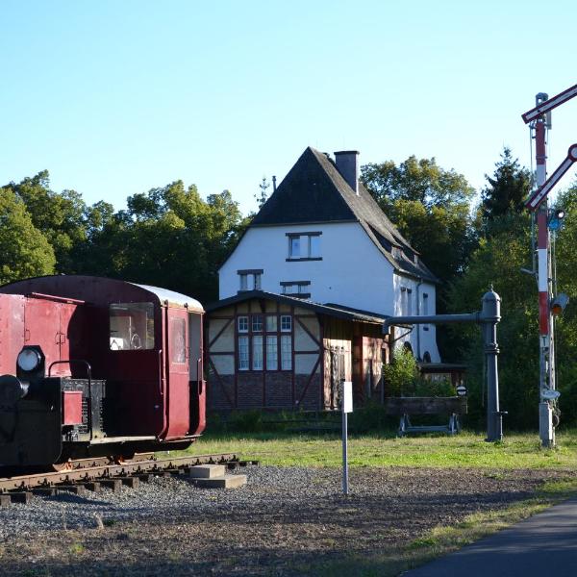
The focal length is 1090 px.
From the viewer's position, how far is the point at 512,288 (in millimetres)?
49688

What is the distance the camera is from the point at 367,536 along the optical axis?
11188mm

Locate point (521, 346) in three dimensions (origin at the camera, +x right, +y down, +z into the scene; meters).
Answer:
(7.58, 1.89, 35.56)

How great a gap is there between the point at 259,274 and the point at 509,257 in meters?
13.1

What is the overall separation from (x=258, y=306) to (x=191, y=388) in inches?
998

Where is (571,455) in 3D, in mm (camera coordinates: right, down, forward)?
(5959, 3511, 23031)

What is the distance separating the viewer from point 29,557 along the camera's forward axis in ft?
32.2

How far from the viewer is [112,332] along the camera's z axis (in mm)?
18859

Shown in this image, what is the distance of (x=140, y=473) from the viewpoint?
58.4 feet

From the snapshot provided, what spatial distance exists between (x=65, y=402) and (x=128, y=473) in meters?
2.27

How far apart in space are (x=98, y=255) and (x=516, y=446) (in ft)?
161

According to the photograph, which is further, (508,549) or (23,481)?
(23,481)

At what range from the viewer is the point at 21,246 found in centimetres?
6444

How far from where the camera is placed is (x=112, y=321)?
18.9 metres

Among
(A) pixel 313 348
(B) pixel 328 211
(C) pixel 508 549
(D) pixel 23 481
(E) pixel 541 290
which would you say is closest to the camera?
(C) pixel 508 549

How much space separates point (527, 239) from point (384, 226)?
12548 mm

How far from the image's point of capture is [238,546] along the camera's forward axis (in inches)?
411

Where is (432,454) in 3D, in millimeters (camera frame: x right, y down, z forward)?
(3126, 3607, 23797)

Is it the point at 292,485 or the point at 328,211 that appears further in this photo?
the point at 328,211

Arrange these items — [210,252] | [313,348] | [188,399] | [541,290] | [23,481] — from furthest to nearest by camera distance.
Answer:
[210,252]
[313,348]
[541,290]
[188,399]
[23,481]

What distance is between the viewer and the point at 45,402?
15.8 m

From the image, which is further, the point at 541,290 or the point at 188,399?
the point at 541,290

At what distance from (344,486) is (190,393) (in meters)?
5.55
